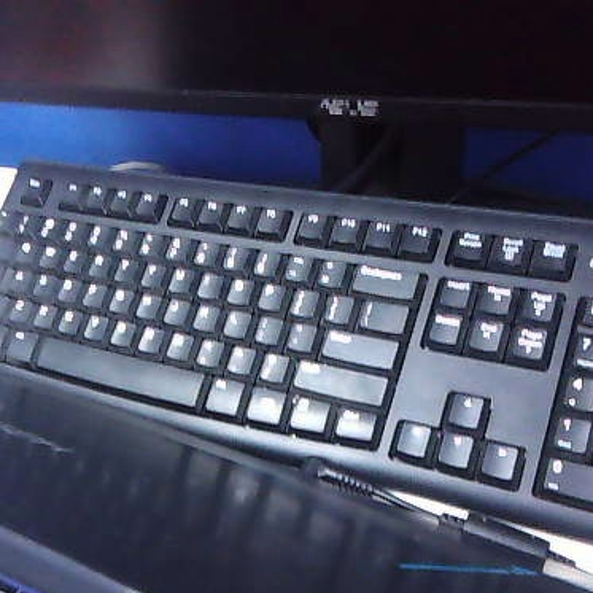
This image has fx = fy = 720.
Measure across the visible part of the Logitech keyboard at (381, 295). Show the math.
Physical size ≈ 14.3 cm
Opposite edges: (337, 465), (406, 202)
Apparent size = sqrt((406 - 337)^2 + (465 - 202)^2) = 272 px
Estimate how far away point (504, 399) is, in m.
0.330
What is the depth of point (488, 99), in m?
0.293
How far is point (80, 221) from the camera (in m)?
0.451
